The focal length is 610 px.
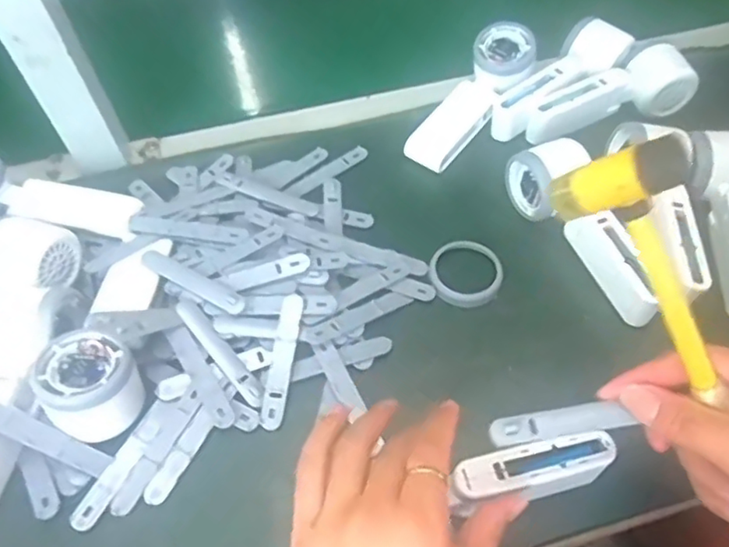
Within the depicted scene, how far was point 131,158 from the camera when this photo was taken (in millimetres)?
570

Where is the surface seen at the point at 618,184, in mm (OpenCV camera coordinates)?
(115, -40, 271)

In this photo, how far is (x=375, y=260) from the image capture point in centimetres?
48.5

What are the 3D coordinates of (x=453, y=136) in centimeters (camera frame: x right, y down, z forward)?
(8.3, -12.7, 56.2)

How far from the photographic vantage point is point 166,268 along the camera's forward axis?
462 millimetres

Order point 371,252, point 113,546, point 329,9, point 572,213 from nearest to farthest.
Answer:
point 572,213
point 113,546
point 371,252
point 329,9

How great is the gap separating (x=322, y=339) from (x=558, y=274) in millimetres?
194

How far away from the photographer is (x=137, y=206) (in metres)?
0.515

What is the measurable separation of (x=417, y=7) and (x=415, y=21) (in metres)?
0.037

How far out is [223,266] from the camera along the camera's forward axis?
463mm

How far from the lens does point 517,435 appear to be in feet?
1.036

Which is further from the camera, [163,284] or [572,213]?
[163,284]

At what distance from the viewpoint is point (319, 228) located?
1.655 feet

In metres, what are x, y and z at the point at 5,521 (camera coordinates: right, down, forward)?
(-0.220, 0.152, 0.385)

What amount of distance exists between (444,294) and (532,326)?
72 millimetres

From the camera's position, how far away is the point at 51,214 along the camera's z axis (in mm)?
513

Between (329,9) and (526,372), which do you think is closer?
(526,372)

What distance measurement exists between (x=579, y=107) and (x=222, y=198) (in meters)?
0.329

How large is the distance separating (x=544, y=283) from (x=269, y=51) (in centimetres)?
120.8

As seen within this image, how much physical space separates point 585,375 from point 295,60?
4.074 ft

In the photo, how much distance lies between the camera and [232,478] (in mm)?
400

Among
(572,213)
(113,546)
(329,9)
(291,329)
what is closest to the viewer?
(572,213)

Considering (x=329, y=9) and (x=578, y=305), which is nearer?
(x=578, y=305)
